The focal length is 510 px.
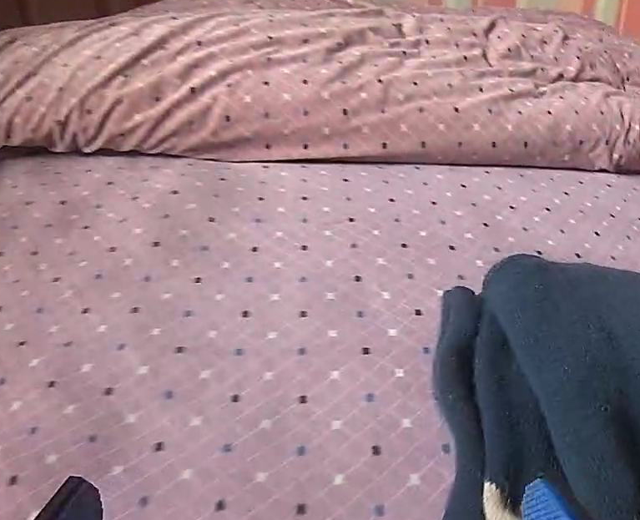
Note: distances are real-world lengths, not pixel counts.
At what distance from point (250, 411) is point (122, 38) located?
0.652 meters

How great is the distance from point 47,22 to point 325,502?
183.3 centimetres

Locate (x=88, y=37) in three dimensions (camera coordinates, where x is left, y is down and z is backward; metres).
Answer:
(0.376, -0.384, -0.747)

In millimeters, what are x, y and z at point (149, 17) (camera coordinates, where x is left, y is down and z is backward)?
(288, -434, -800)

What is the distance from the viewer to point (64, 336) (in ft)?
1.487

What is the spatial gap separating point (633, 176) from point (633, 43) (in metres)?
0.451

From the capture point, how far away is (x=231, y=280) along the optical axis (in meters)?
0.520

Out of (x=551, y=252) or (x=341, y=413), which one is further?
(x=551, y=252)

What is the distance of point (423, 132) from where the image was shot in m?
0.715

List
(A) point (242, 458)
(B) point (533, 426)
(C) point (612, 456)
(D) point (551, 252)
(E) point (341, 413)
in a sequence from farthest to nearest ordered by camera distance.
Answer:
(D) point (551, 252) → (E) point (341, 413) → (A) point (242, 458) → (B) point (533, 426) → (C) point (612, 456)

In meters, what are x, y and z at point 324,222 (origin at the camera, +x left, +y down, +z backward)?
(-0.005, -0.044, -0.609)

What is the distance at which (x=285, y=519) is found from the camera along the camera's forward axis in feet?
0.995

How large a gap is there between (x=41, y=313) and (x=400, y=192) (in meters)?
0.460

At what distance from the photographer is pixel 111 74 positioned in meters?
0.702

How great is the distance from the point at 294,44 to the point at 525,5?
3.763 ft

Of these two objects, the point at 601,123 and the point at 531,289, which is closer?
the point at 531,289

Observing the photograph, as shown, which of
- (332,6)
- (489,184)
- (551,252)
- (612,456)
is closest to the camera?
(612,456)

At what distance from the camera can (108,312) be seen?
48.2cm

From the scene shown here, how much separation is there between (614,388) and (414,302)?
22.6 cm

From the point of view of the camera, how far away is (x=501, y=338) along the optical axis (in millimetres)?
339

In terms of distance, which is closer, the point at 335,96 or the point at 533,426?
the point at 533,426

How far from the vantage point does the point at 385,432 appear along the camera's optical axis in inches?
14.44

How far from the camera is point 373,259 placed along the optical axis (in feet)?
1.802
